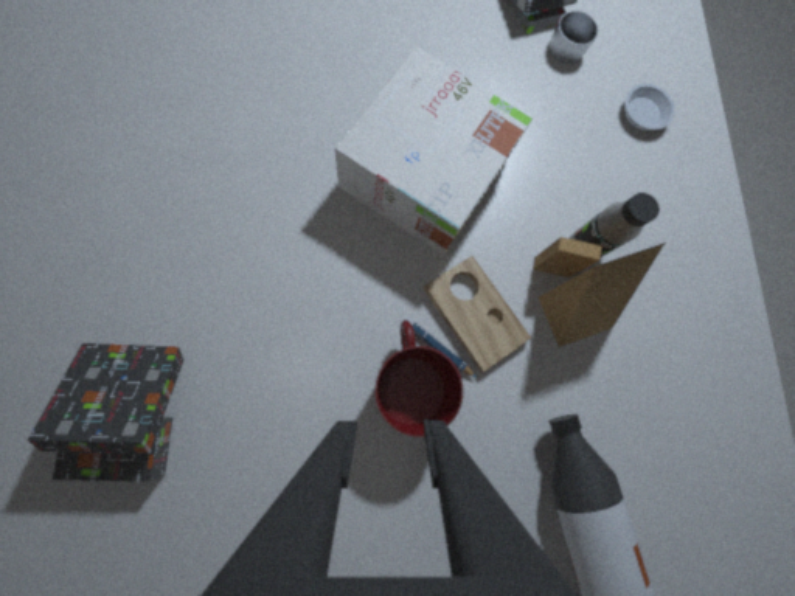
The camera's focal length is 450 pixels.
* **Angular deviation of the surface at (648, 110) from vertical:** 89 deg
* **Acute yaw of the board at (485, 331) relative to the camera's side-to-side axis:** 56 deg
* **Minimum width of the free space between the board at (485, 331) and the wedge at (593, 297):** 32 mm
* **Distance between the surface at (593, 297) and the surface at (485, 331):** 115 mm
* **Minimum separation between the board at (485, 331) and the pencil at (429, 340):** 9 mm
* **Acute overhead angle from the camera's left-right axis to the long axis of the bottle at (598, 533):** 76 deg
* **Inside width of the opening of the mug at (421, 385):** 79 mm
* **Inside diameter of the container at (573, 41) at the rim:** 48 mm
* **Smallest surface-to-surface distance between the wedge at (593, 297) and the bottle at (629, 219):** 19 mm
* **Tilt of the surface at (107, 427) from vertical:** 60 deg
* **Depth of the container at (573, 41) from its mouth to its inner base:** 33 mm
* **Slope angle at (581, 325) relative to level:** 65 deg
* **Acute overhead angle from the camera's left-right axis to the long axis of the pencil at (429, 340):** 39 deg
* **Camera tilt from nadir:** 13 deg
